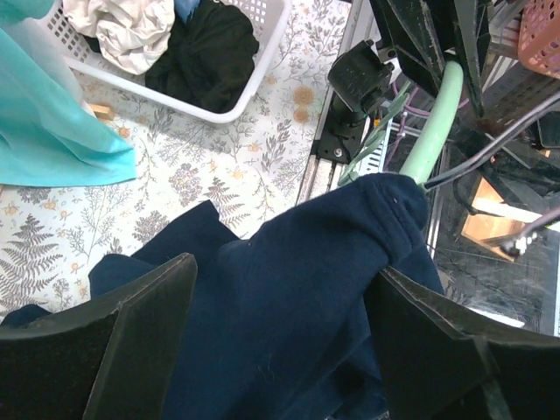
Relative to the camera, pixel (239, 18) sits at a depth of 22.7 in.
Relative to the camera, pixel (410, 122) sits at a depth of 25.0 in.
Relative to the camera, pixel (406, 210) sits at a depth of 4.8 in.
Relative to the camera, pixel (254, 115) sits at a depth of 24.0 in.
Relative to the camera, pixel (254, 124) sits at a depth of 23.8 in.
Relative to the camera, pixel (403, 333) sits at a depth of 3.7 in.
